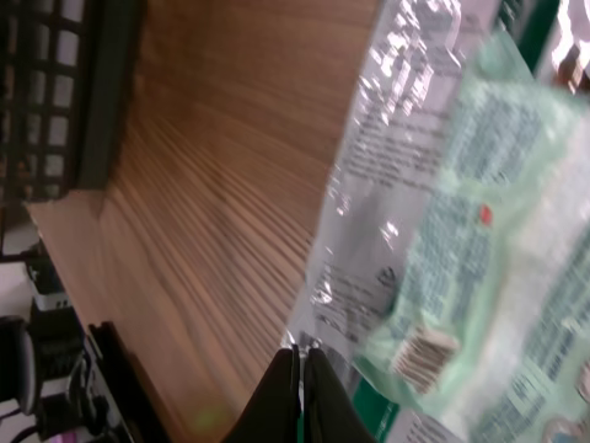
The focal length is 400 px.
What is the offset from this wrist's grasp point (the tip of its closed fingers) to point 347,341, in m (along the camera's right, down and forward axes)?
(0.023, 0.021, 0.090)

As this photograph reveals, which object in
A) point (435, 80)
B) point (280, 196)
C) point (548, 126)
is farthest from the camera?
point (280, 196)

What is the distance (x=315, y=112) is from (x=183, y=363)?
22.0 cm

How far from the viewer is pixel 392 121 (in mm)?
170

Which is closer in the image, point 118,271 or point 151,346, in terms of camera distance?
point 151,346

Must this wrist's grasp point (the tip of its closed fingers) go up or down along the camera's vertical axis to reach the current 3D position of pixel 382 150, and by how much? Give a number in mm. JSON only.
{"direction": "up", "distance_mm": 65}

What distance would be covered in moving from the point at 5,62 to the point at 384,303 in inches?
13.29

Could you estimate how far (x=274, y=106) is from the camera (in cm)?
23.2

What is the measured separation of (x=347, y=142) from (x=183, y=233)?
0.17 metres

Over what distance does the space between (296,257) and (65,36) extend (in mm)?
281

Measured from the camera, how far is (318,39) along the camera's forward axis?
207 millimetres

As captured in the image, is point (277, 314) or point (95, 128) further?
point (95, 128)

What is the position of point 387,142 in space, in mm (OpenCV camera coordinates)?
(40, -34, 172)

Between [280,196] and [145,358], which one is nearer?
[280,196]

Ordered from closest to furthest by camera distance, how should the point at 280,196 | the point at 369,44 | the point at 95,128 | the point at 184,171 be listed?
the point at 369,44 < the point at 280,196 < the point at 184,171 < the point at 95,128

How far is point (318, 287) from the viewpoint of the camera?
0.20m

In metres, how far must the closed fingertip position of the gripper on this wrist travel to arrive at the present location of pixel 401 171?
0.10

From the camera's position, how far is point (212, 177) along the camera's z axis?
279 mm

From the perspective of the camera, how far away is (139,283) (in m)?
0.37

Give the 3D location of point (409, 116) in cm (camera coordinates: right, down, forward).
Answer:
(4.8, -4.3, 16.4)

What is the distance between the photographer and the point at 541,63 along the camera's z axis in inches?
4.99

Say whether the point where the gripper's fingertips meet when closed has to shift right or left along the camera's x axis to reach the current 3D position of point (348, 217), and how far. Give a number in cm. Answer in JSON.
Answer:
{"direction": "right", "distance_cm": 2.4}

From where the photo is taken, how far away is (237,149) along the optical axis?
258mm

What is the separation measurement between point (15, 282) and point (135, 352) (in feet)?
7.14

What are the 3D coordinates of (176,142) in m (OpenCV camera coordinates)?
(-0.093, -0.062, 0.314)

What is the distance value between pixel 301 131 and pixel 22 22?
0.25m

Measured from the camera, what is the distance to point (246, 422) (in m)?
0.06
